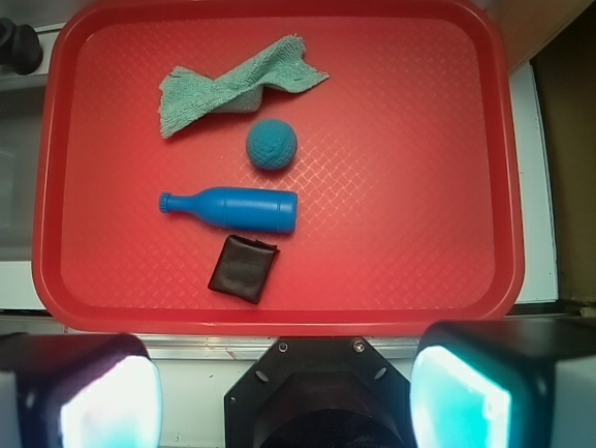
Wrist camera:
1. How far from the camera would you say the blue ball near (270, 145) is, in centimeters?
26 cm.
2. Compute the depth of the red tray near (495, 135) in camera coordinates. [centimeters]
30 cm.
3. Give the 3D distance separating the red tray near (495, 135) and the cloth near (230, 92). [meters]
0.23 m.
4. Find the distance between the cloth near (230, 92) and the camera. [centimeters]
28 cm.
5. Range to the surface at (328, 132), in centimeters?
30 cm.
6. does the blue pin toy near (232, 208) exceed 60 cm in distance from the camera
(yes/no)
No.
